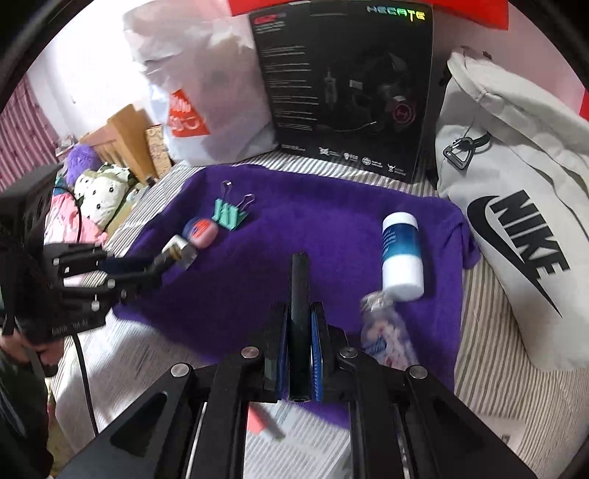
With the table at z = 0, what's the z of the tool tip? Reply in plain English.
I'd estimate 7 cm.
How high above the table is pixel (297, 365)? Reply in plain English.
Its height is 8 cm.
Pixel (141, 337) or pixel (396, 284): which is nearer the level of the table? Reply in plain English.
Pixel (141, 337) is lower.
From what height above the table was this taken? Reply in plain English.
The camera is at 19 cm.
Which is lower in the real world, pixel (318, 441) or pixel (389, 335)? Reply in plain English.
It's pixel (318, 441).
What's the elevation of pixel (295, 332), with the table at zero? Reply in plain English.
It's 9 cm up.
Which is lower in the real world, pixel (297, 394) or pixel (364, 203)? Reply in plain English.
It's pixel (364, 203).
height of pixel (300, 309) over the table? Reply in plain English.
It's 9 cm up.
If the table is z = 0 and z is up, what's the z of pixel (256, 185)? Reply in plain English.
Its height is 2 cm.
